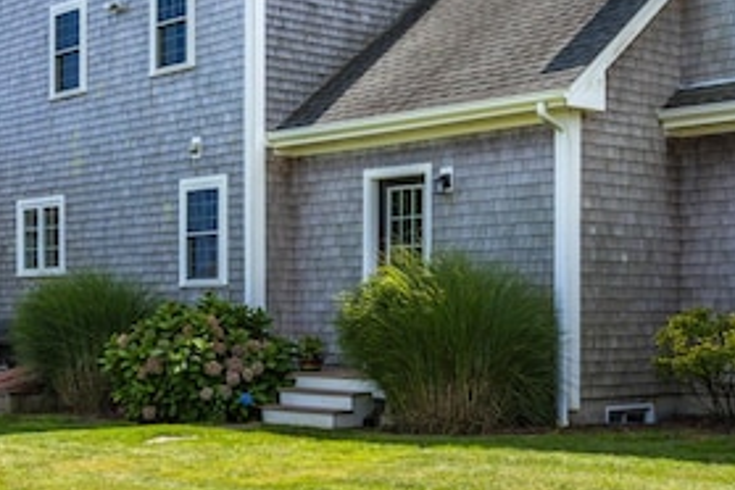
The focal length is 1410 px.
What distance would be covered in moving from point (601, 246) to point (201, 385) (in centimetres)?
418

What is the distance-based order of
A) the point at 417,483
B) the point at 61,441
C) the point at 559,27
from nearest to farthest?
1. the point at 417,483
2. the point at 61,441
3. the point at 559,27

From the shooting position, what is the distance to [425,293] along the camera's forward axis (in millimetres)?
12384

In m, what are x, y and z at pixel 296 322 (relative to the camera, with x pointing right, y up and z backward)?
(-0.82, -0.90, -16.26)

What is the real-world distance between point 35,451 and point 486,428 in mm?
3950

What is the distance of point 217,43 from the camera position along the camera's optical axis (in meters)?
16.9

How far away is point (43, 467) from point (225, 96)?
767 centimetres

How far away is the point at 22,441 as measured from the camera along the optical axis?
11895mm

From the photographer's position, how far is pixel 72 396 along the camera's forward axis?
15853 mm

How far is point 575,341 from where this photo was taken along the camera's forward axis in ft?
42.8

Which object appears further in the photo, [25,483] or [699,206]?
[699,206]

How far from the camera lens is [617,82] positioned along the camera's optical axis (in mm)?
13598

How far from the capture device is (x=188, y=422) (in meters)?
14.0

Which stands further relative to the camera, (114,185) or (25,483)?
(114,185)

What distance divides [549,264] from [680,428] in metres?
1.91

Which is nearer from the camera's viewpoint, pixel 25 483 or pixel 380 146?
pixel 25 483

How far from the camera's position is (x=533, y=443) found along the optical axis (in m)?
11.1

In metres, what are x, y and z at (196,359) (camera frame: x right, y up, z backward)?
(-1.73, -1.16, -14.16)

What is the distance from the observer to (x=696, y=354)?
12.6 meters

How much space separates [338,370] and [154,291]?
3887mm

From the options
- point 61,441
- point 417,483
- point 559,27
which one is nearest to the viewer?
point 417,483

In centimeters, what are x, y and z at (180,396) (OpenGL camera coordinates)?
(-189, -153, -1415)

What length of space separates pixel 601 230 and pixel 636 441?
2.76 meters
